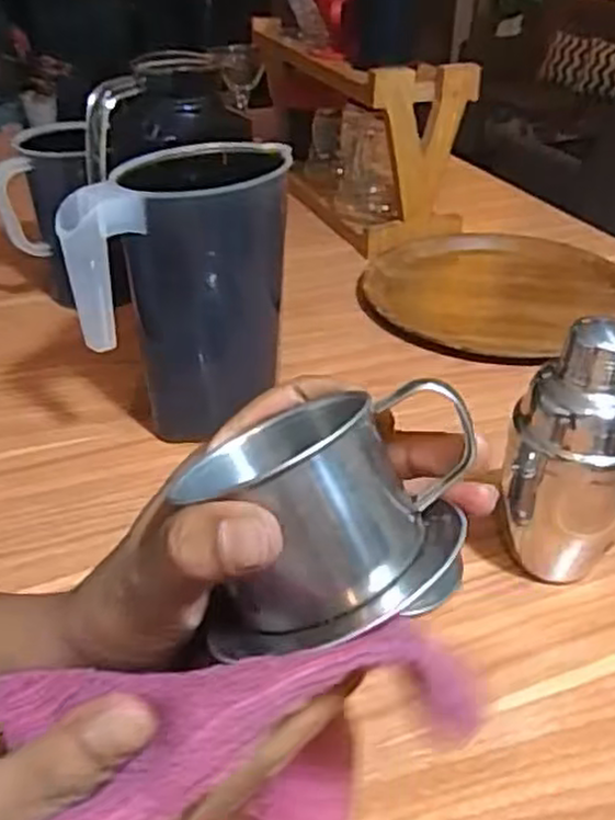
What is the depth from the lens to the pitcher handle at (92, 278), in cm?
53.8
